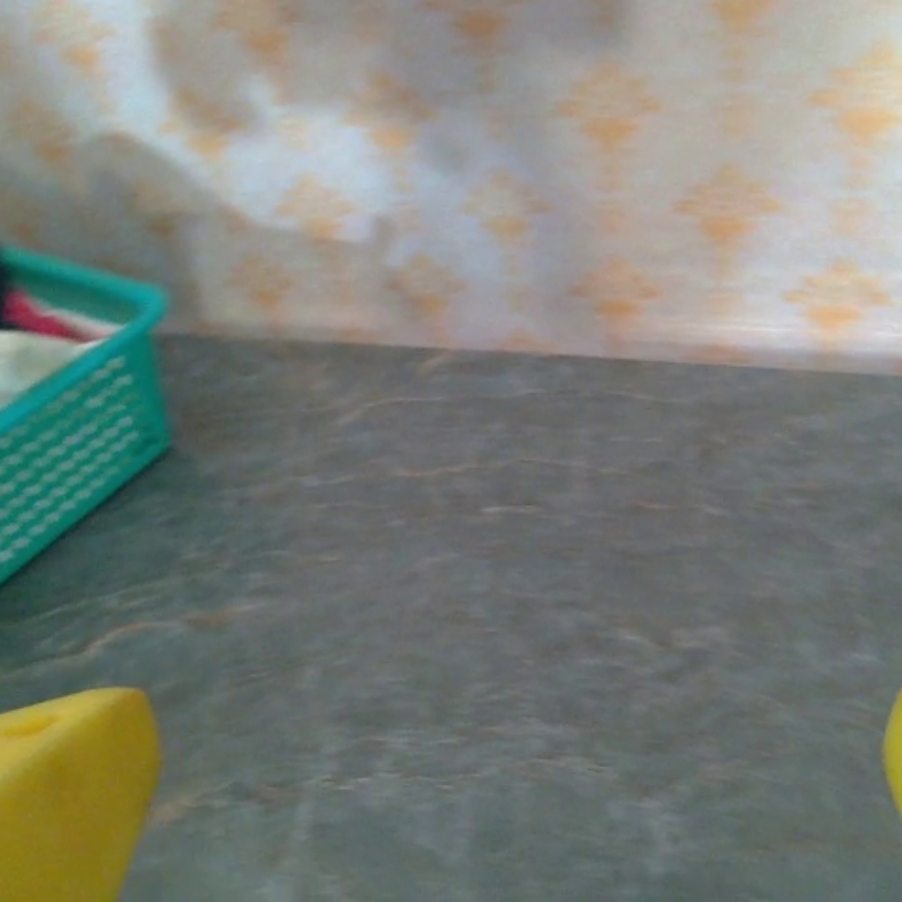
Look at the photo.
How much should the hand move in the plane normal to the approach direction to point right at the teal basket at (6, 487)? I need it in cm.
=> 27.9 to the left; 12.2 down
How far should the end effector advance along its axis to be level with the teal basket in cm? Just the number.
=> 27.8
